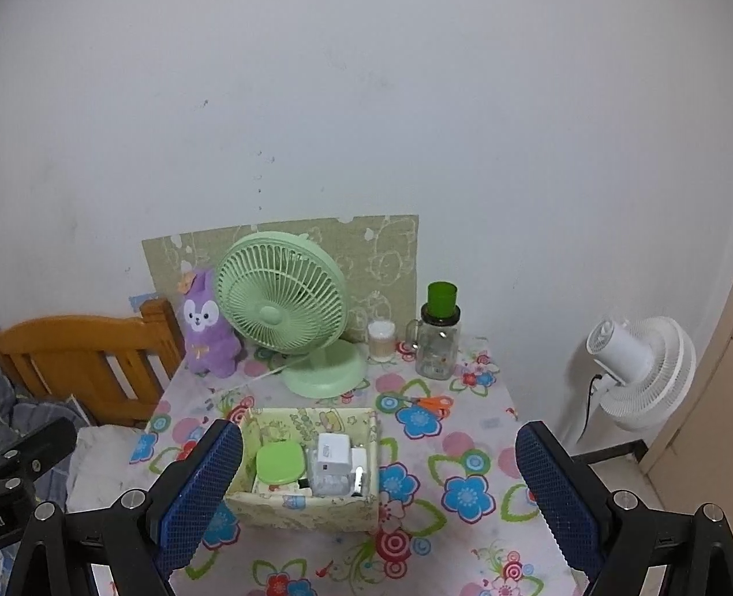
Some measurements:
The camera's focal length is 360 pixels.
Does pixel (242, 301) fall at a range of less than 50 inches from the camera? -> Yes.
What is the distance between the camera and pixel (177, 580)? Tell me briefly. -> Pixel (177, 580) appears at a camera distance of 12.6 inches.
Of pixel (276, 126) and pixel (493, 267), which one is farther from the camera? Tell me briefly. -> Comparing pixel (493, 267) with pixel (276, 126), the object at greater depth is pixel (493, 267).
